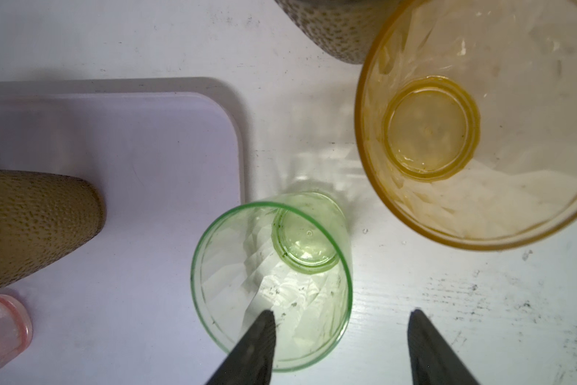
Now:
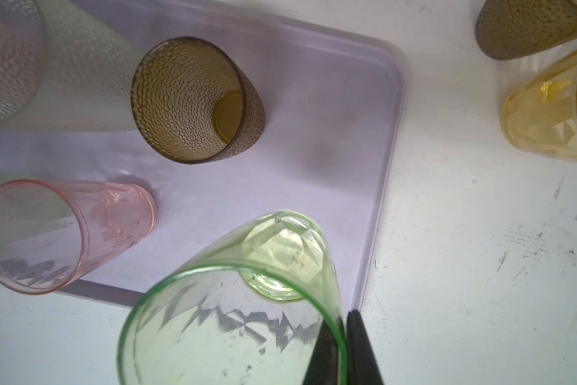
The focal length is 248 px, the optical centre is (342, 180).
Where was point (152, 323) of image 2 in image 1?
moved
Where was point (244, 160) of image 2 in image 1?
[96, 252]
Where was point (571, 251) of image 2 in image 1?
[526, 304]
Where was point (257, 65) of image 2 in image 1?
[81, 143]
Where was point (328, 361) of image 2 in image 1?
on the gripper
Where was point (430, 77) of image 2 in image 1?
[278, 109]
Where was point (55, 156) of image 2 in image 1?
out of view
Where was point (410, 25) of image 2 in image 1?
[239, 49]
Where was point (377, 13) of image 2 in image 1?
[195, 45]
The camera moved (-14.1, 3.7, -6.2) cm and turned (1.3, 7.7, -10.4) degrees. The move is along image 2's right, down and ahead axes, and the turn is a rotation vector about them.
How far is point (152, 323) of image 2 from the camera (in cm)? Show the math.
In image 1: it moved, so can't triangulate
Estimated depth: about 8.5 cm
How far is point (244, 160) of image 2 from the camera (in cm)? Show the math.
In image 1: (96, 252)
Lens distortion: small
With the camera's turn undone = (96, 252) rotated by (-1.3, -7.7, 10.4) degrees = (6, 214)
Disparity in x = 6 - 244 = -238 px
Pixels from centre = 6 - 342 = -336 px
Depth = (focal length * move right - pixels from centre * move ahead) / disparity = (248 * (-14.1) - (-336) * (-6.2)) / (-238) = (-3496.8 - 2083.2) / (-238) = -5580 / (-238) = 23.4 cm
